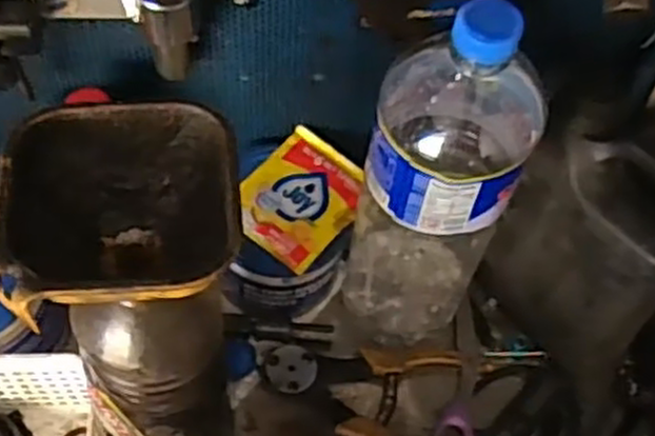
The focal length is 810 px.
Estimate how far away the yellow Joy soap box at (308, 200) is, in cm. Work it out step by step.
Endpoints: (343, 154), (256, 245)
Real size ≈ 8.9 cm
Size in pixels = √((343 − 256)² + (245 − 154)²) = 126 px
Depth = focal length × real size / size in pixels = 810 × 8.9 / 126 = 57.2 cm
